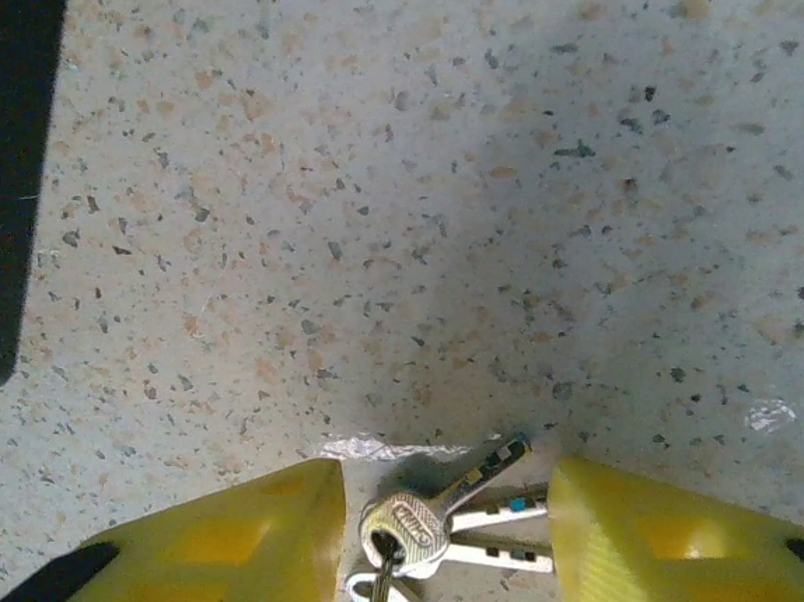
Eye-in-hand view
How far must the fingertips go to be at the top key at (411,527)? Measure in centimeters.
1.2 cm
